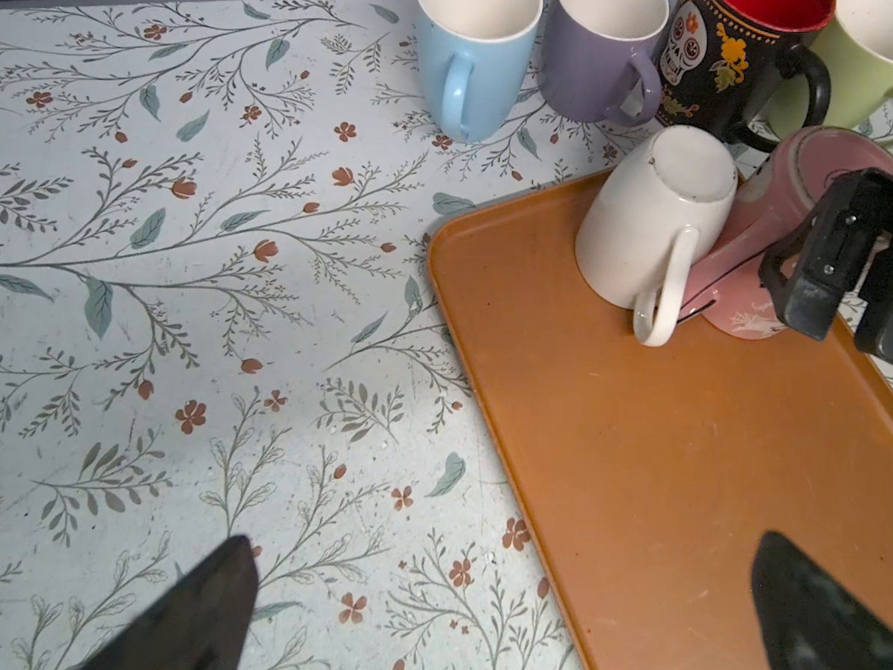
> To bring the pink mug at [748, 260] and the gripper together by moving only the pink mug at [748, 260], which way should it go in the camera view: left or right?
left
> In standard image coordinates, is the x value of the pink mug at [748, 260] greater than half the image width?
yes
